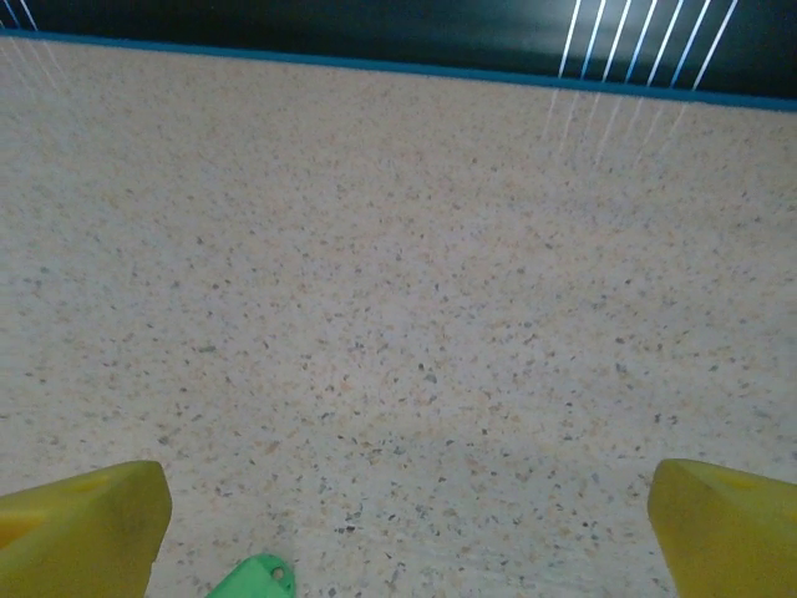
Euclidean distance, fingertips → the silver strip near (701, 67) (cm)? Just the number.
44.4
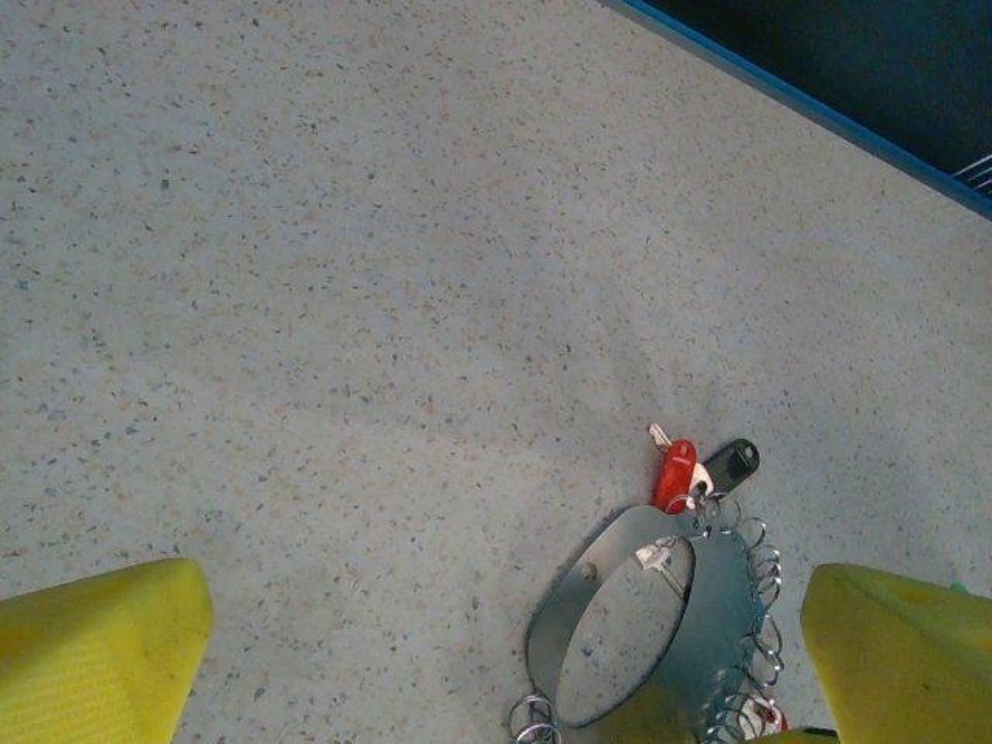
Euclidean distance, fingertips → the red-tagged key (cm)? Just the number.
26.6
